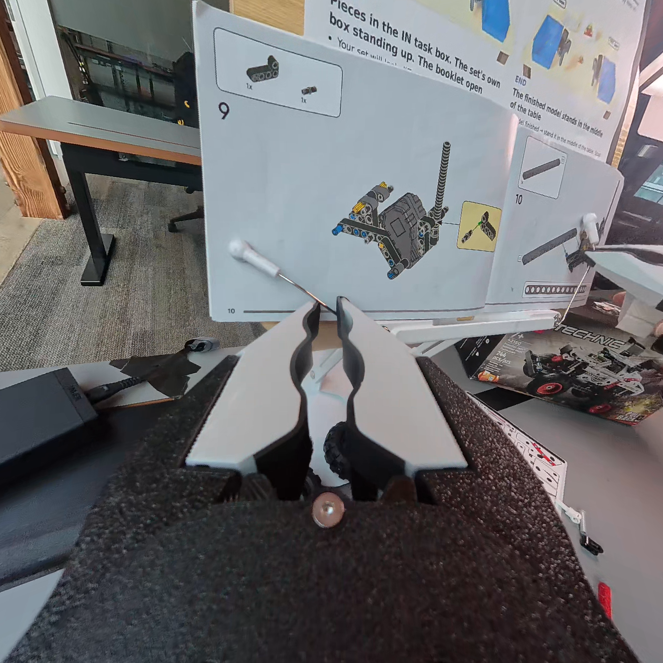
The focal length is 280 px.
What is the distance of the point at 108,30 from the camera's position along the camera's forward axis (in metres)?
2.215

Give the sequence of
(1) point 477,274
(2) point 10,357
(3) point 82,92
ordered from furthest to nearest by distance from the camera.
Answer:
1. (3) point 82,92
2. (2) point 10,357
3. (1) point 477,274

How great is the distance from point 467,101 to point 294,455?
0.203m

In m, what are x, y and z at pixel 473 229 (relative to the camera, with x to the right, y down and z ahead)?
(0.093, -0.066, 0.182)

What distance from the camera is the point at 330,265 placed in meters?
0.146

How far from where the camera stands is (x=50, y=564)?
0.174 metres

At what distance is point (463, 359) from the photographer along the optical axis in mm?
443

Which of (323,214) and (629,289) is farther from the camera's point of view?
(629,289)

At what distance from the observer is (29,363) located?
98.8 centimetres

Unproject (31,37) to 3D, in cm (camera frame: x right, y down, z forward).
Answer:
(-219.4, -214.6, 203.3)

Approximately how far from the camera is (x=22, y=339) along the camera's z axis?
3.438 ft

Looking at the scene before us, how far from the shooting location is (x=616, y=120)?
0.235 meters

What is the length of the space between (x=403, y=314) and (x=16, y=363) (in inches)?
55.17

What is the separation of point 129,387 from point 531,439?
0.471m

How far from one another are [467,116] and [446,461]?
18.8 cm

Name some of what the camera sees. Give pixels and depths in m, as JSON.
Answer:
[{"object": "white book stand", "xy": [477, 323], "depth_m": 0.200}, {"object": "sticker sheet", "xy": [531, 448], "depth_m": 0.342}, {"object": "black power adapter", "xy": [39, 412], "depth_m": 0.214}, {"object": "printed sheet", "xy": [430, 43], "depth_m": 0.147}, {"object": "instruction booklet", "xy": [323, 186], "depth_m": 0.135}]

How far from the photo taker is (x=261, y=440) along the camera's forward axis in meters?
0.068

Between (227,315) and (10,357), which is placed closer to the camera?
(227,315)
